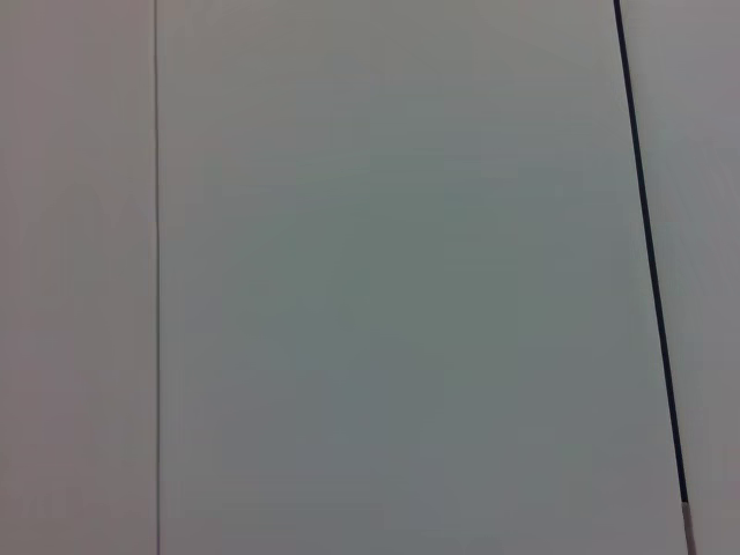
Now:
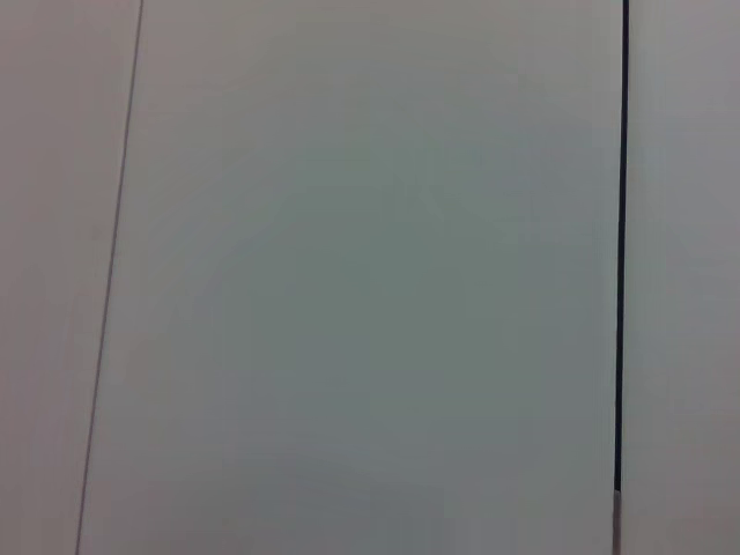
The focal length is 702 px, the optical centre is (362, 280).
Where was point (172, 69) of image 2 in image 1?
[194, 148]
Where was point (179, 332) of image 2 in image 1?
[231, 398]
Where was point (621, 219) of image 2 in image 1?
[647, 236]
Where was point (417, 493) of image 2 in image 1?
[485, 531]
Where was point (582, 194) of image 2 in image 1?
[605, 217]
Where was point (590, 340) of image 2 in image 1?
[635, 359]
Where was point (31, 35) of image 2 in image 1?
[57, 133]
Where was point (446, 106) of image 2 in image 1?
[460, 149]
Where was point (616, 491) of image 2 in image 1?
[684, 503]
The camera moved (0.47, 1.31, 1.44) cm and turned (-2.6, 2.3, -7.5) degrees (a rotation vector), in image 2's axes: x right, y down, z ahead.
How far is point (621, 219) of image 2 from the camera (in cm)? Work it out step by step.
Match in image 1: (647, 236)
Lens distortion: small
Without the rotation = (647, 236) rotated by (2.6, -2.3, 7.5) degrees = (621, 240)
Shift in y = 240 - 219 = 21 px
Pixels from centre = 240 - 280 = -40 px
Depth = (focal length * move down - pixels from centre * move ahead) / shift = (702 * 1.31 - (-40) * 1.44) / 21 = (919.62 - (-57.6)) / 21 = 977.22 / 21 = 46.5 cm
